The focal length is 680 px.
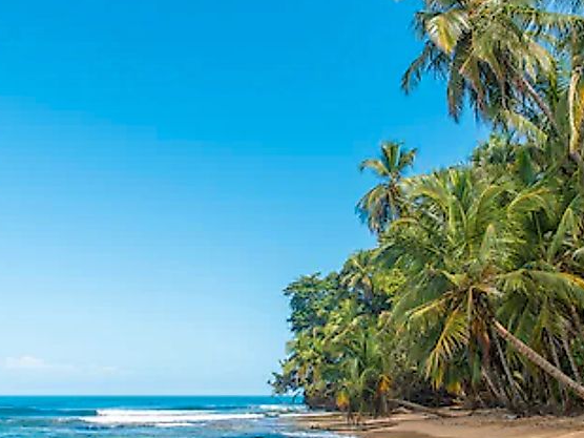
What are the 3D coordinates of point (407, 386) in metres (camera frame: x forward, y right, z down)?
(34.65, 5.94, 8.63)

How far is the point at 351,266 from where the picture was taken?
47.4 meters

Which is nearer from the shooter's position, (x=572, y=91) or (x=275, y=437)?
(x=572, y=91)

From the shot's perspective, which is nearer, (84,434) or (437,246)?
(437,246)

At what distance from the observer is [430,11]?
1891 centimetres

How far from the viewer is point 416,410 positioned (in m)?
32.7

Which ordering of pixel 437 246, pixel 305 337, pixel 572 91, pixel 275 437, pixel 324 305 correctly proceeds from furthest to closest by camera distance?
1. pixel 324 305
2. pixel 305 337
3. pixel 275 437
4. pixel 437 246
5. pixel 572 91

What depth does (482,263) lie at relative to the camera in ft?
48.7

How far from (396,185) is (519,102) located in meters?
16.0

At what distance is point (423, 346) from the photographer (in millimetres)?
21548

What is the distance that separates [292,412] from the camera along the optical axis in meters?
65.0

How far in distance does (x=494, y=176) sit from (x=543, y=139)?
112 inches

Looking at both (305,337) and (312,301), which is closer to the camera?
(305,337)

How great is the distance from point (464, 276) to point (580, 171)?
3492mm

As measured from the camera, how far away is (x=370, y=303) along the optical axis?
4451 cm

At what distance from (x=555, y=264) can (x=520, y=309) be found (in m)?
1.47

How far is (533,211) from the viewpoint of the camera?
16.6m

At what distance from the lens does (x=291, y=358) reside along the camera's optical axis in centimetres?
5391

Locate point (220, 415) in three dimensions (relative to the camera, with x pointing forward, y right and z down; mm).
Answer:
(64980, -6741, 18599)

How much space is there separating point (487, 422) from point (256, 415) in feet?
126

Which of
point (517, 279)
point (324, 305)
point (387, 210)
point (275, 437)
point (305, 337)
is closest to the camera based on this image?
point (517, 279)

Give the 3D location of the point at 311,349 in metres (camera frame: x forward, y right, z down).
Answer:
(45.32, 1.32, 8.68)

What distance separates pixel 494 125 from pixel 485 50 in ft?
11.5
